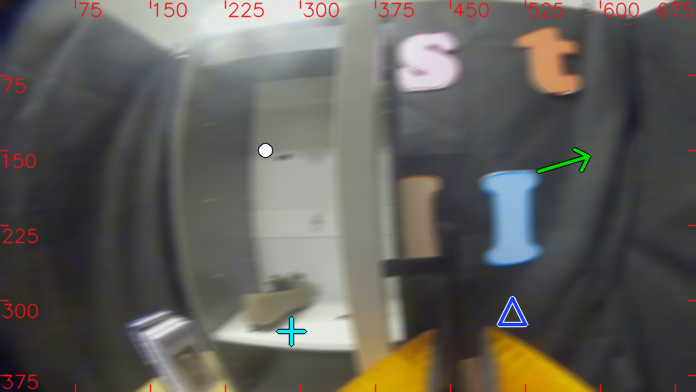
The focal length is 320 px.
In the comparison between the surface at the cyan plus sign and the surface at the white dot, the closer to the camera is the surface at the cyan plus sign.
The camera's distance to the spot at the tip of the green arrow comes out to 69.5 cm.
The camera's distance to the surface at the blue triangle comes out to 81.5 cm.
